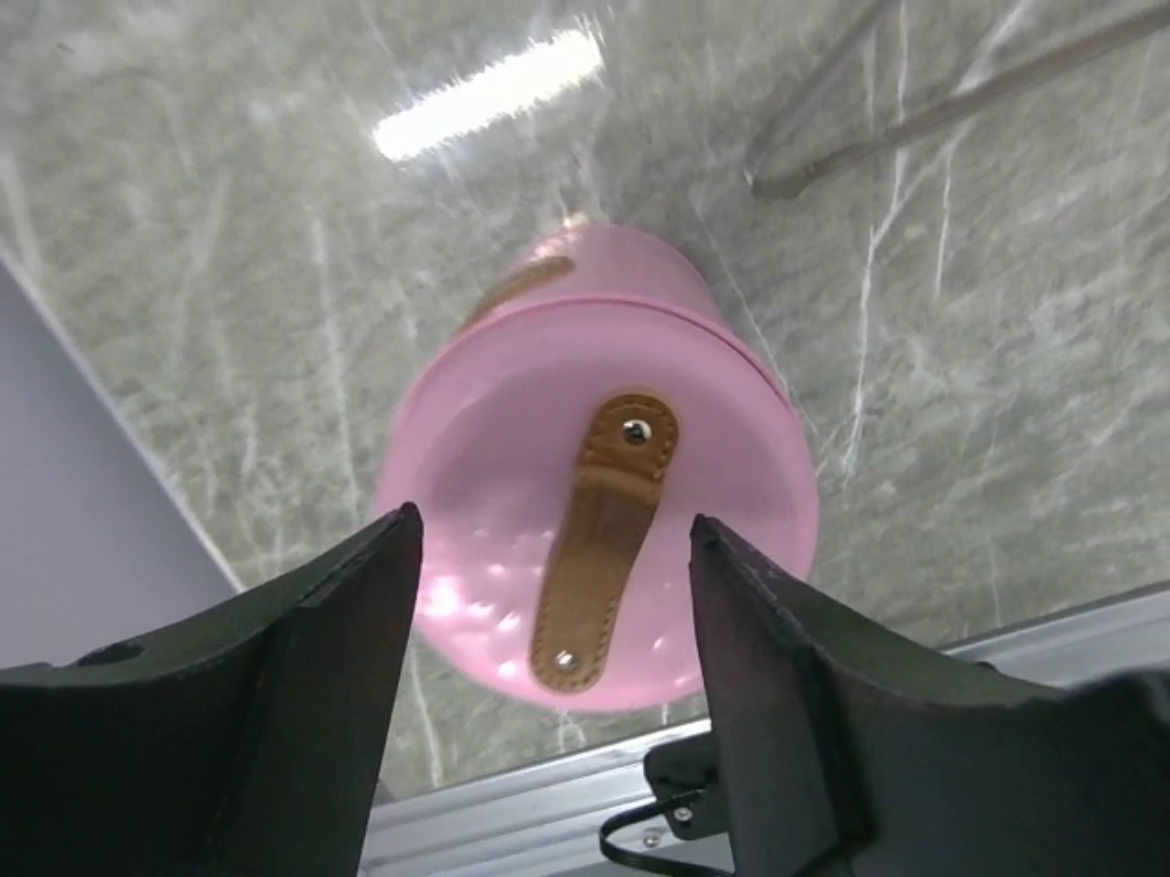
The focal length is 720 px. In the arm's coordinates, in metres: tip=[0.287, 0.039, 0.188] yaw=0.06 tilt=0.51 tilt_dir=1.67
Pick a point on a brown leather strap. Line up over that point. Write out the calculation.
Brown leather strap: at (631, 439)
Spot straight below the gripper: (556, 511)
Offset right in the image ≈ 0.016 m
Offset up in the image ≈ 0.017 m
Image right, in the arm's axes = (cos(yaw), sin(yaw)) = (cos(0.06), sin(0.06)) = (0.998, 0.060)
Image up, in the arm's axes = (-sin(yaw), cos(yaw)) = (-0.060, 0.998)
Move = offset right * image right + offset up * image up = 0.016 * (0.998, 0.060) + 0.017 * (-0.060, 0.998) = (0.015, 0.018) m
New position = tip + move = (0.287, 0.039) + (0.015, 0.018) = (0.302, 0.057) m
Length of the move = sqrt(0.015^2 + 0.018^2) = 0.023 m
Already lined up (within 0.02 m)? 0.023 >= 0.02, so no
